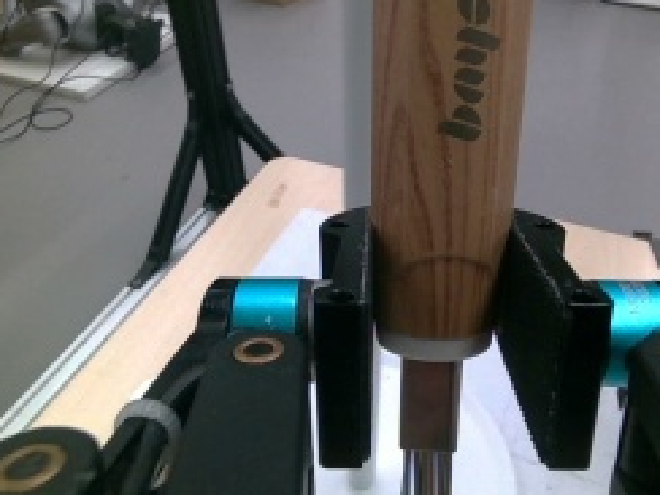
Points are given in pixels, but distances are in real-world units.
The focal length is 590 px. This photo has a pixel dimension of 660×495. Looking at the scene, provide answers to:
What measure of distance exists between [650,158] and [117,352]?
168.7cm

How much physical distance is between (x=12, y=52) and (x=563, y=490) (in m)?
2.389

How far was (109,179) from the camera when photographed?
5.642 ft

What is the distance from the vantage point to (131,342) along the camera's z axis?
1.716 feet

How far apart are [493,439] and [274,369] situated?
39.0 centimetres

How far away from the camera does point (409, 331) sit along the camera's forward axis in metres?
0.098

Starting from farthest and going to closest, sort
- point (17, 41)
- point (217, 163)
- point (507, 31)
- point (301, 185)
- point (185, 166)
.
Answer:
point (17, 41), point (217, 163), point (185, 166), point (301, 185), point (507, 31)

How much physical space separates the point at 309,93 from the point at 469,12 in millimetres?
2044

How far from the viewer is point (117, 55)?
2.171m

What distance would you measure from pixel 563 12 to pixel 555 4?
9.6 cm

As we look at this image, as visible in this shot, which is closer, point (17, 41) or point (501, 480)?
point (501, 480)

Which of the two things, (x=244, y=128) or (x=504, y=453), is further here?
(x=244, y=128)

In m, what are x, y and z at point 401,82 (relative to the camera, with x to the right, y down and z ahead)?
(0.011, -0.024, 0.085)

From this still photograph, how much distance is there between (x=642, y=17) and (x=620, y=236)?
236.4 centimetres

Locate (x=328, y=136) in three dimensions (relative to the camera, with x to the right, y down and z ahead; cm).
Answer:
(-0.1, -35.2, 185.7)

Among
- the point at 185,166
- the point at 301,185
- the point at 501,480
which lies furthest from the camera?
the point at 185,166

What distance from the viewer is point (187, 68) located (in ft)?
4.411

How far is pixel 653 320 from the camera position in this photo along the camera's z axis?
0.243 feet

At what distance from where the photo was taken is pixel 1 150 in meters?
1.841

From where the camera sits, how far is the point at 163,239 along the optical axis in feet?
4.688

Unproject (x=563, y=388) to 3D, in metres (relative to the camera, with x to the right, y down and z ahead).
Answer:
(0.031, 0.018, 0.075)

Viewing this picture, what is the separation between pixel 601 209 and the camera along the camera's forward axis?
5.036ft

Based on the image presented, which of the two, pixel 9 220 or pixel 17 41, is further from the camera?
pixel 17 41
